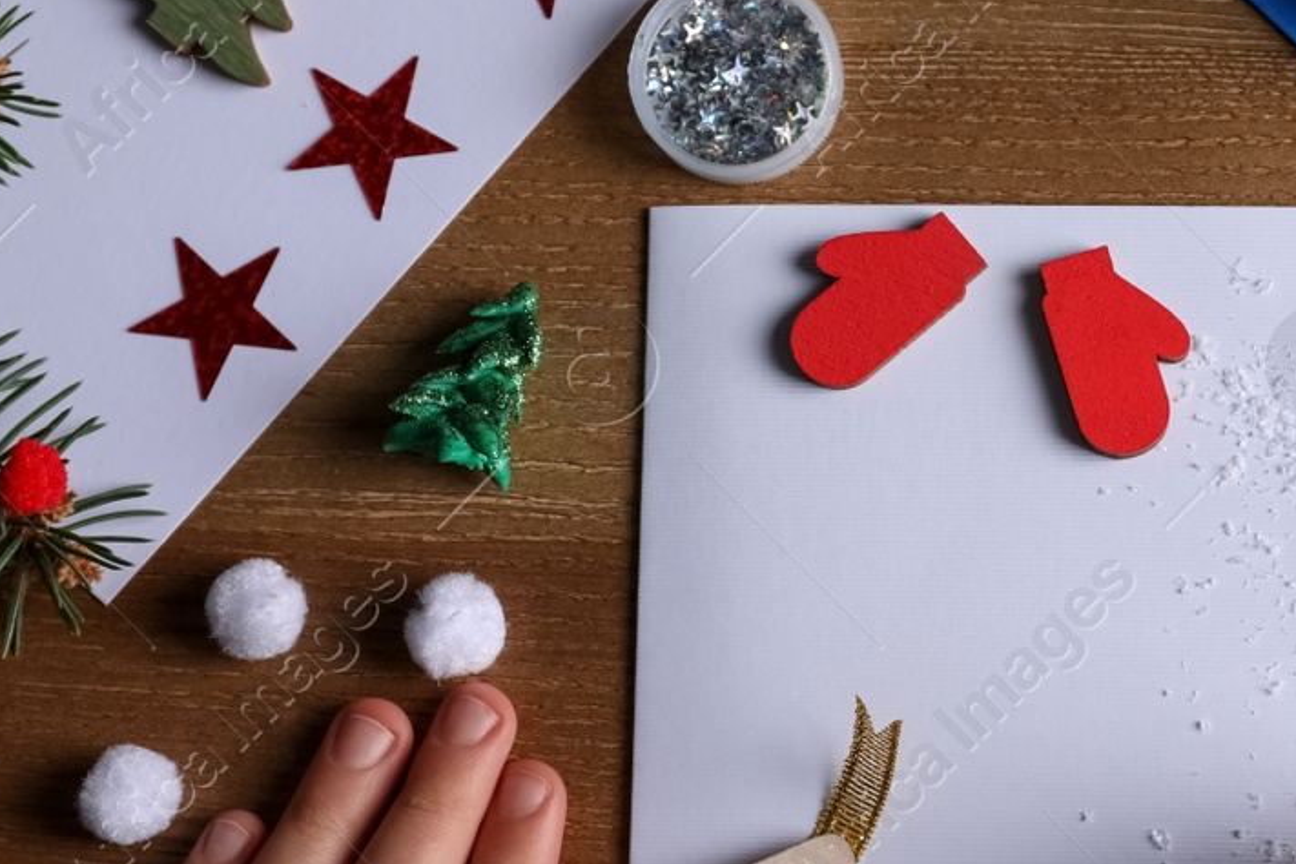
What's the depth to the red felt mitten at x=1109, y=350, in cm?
About 34.3 cm.
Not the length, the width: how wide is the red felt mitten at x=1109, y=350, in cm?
Something like 2.0 cm.
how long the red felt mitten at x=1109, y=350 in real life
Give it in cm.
It measures roughly 3.2 cm.
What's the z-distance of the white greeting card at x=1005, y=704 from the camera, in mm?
Around 343 mm.
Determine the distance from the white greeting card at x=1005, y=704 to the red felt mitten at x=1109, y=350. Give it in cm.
Straight line: 5.6 cm.
